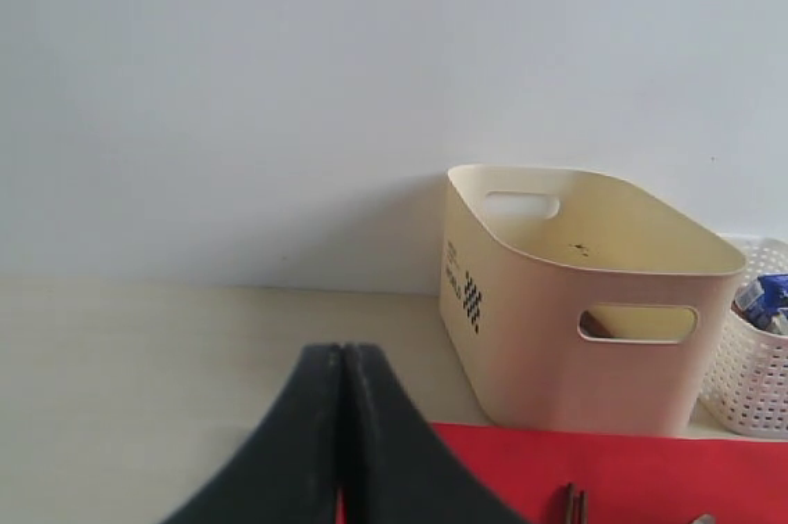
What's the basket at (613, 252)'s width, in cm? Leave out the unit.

22.6

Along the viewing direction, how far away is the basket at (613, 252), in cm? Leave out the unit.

62.4

